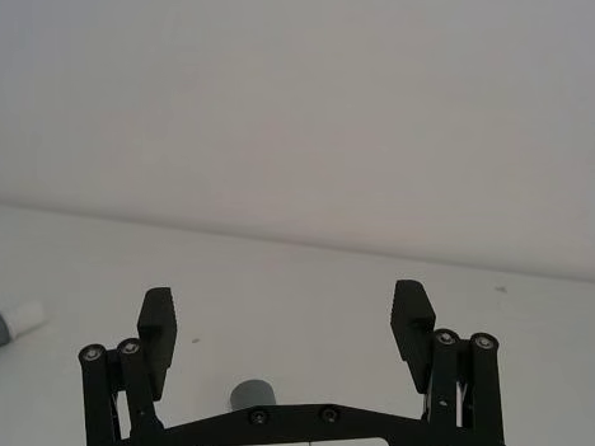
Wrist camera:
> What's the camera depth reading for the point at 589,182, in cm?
The point at 589,182 sits about 43.7 centimeters away.
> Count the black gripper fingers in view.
There are two black gripper fingers in view.
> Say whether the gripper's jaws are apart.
Yes, the gripper's jaws are apart.
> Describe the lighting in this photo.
Dim, soft and fairly even.
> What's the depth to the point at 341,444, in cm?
11.2 centimeters or so.
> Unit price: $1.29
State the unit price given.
The unit price is $1.29.
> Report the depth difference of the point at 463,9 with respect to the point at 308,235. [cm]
Looks like -11.5 centimeters.
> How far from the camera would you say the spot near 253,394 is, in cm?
I'd estimate 29.0 centimeters.
